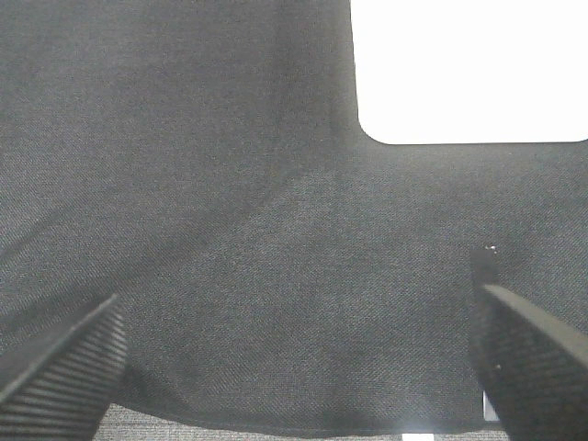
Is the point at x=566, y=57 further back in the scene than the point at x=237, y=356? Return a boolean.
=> True
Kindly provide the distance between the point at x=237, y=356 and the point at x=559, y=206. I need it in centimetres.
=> 29.0
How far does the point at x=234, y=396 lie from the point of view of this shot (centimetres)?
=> 31.6
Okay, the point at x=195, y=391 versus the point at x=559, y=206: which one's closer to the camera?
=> point at x=195, y=391
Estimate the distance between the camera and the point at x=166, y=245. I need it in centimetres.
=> 38.1
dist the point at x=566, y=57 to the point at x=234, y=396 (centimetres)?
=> 45.8
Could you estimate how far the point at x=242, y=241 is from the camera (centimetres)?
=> 38.1
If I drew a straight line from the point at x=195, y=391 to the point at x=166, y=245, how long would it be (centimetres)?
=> 12.0
